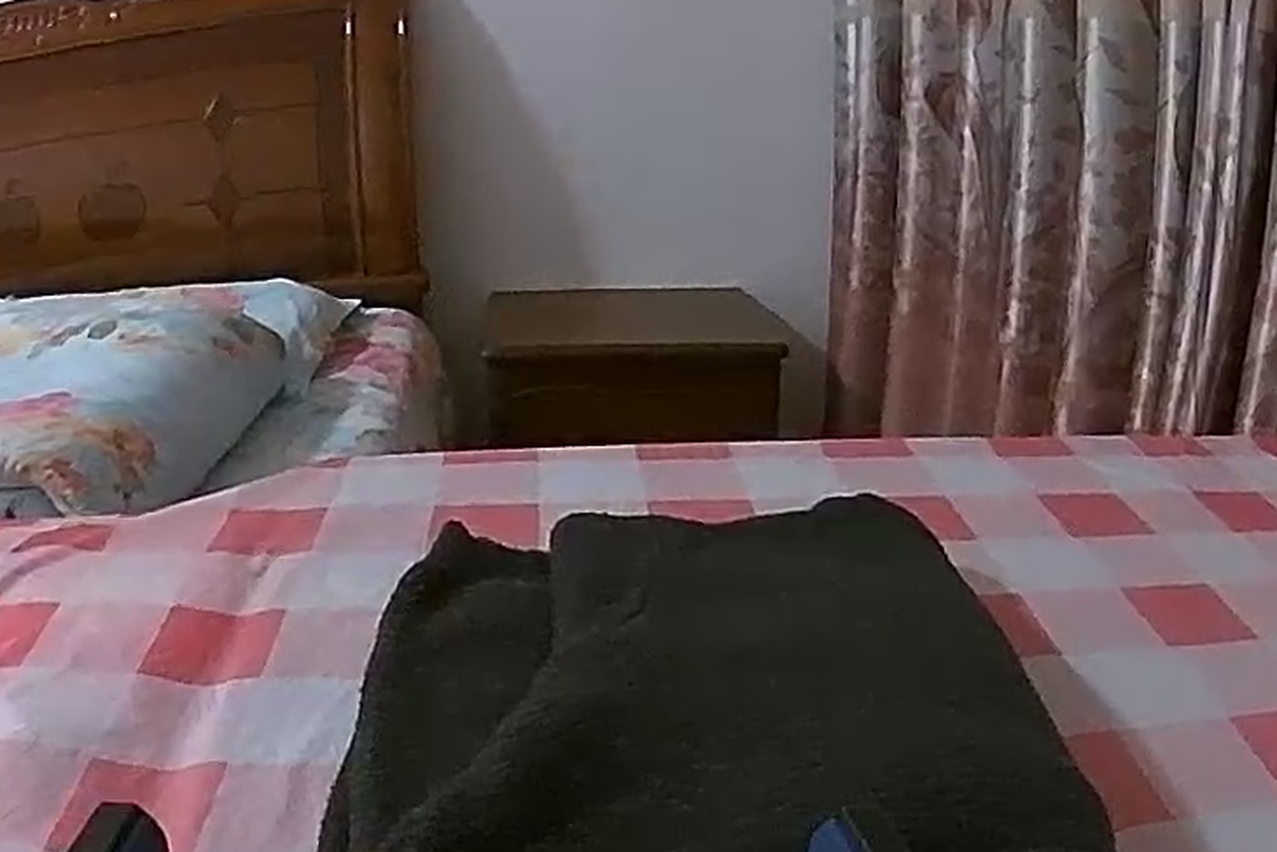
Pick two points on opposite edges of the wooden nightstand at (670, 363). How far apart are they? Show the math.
Physical span ≈ 44.7 cm
Edge pixels: (487, 370), (782, 360)
Apparent span = √((782 − 487)² + (370 − 360)²) = 295 px
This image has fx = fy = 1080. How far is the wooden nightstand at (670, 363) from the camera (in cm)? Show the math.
Distance = focal length × physical span / apparent span = 1080 × 44.7 / 295 = 163.6 cm
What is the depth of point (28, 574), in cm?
51.6
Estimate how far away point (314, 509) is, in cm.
57.7
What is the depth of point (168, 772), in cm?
37.5
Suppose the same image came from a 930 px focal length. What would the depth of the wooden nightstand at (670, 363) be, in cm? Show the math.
Distance = focal length × physical span / apparent span = 930 × 44.7 / 295 = 140.9 cm
